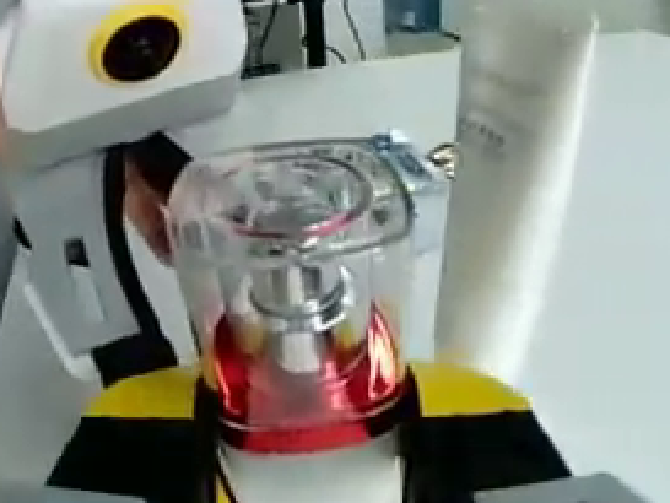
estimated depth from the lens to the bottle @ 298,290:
8.6 centimetres
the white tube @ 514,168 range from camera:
15.0 centimetres
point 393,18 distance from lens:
380.6 centimetres
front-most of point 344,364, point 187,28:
point 344,364
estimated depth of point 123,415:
8.8 centimetres
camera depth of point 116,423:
8.6 centimetres
